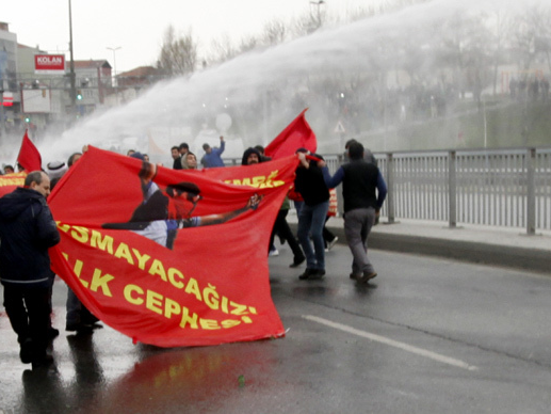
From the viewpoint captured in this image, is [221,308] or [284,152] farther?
[284,152]

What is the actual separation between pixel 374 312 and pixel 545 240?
408cm

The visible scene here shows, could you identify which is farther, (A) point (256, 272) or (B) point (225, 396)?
(A) point (256, 272)

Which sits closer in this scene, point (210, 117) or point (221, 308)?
point (221, 308)

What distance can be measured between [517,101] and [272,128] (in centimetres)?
1282

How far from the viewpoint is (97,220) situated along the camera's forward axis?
269 inches

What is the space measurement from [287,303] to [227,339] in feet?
6.57

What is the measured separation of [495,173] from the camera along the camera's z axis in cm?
1212

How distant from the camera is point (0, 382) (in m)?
6.02

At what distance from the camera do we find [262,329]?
23.2 ft

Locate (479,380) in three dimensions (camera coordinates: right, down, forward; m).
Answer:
(1.48, 1.26, 5.74)

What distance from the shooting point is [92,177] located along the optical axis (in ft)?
22.6

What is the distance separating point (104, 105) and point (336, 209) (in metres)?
56.0

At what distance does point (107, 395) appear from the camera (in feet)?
18.5

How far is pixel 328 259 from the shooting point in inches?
472

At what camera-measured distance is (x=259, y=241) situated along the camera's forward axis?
25.0 feet

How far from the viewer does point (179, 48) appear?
6367 centimetres

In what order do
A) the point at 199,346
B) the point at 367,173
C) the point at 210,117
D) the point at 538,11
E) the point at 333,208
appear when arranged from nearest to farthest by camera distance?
the point at 199,346
the point at 367,173
the point at 333,208
the point at 538,11
the point at 210,117

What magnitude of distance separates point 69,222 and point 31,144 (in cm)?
773

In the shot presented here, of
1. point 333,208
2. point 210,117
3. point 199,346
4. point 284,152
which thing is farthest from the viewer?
point 210,117

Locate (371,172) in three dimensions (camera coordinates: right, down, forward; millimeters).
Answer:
(1171, -423, 9617)

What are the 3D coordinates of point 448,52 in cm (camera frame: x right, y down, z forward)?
(776, -693, 3556)

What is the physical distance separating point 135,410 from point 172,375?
804mm
